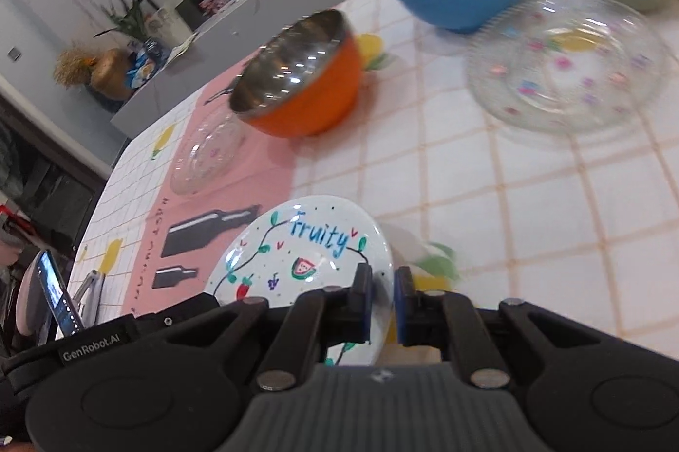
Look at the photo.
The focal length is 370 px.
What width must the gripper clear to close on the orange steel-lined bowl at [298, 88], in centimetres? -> Approx. 10.7 cm
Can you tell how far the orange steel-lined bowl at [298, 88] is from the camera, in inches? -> Approx. 10.1 in
